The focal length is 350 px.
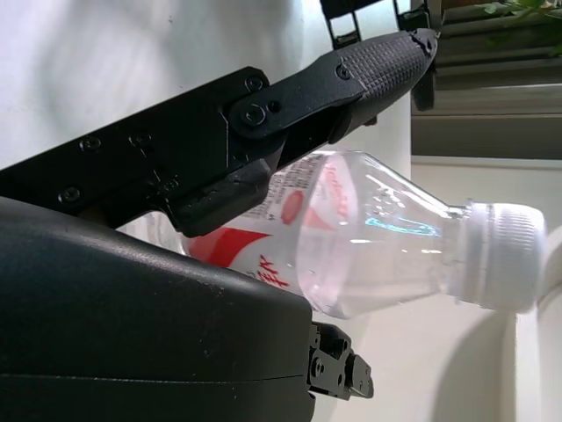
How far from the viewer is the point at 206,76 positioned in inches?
8.94

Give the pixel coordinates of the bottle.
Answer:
(377, 228)

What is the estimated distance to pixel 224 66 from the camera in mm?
243
